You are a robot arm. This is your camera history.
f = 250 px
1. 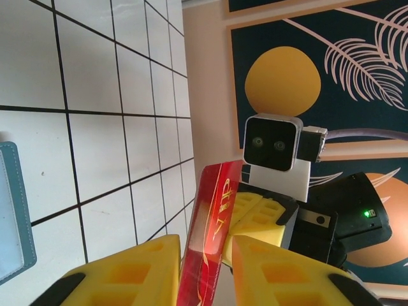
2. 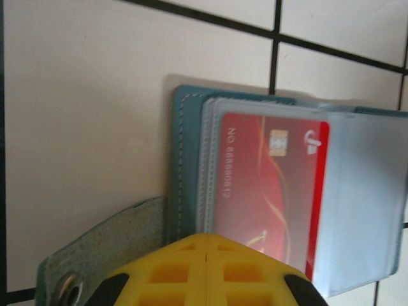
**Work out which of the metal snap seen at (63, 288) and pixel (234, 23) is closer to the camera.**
the metal snap seen at (63, 288)

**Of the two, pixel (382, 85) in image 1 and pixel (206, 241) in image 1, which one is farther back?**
pixel (382, 85) in image 1

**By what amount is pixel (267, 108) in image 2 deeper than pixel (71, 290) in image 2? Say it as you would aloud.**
three centimetres

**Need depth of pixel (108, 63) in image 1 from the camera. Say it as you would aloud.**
thirty-three centimetres

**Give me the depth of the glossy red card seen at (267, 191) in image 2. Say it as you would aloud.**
eleven centimetres

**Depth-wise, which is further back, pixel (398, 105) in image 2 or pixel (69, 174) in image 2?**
pixel (398, 105) in image 2

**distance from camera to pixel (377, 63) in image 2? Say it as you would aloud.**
fourteen centimetres

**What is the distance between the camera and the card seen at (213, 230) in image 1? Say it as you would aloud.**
eleven centimetres

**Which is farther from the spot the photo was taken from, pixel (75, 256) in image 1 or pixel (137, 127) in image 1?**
pixel (137, 127) in image 1

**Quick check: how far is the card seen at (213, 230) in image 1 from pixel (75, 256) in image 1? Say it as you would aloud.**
twenty-two centimetres

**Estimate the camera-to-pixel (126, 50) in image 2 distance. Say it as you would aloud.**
nine centimetres

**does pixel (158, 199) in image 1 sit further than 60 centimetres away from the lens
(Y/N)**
N

